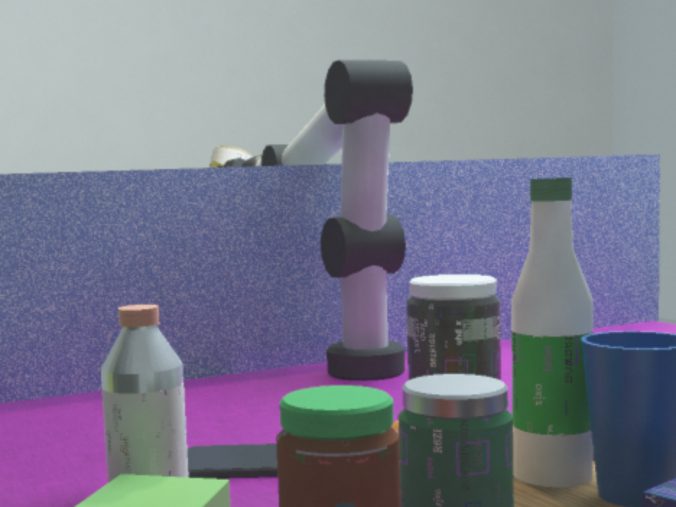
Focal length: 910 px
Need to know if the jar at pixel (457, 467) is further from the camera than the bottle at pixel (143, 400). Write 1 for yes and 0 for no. 0
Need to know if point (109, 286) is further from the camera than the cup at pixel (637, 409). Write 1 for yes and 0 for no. 1
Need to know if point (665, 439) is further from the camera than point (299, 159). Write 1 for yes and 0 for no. 0
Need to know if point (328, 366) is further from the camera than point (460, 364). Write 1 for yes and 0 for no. 1
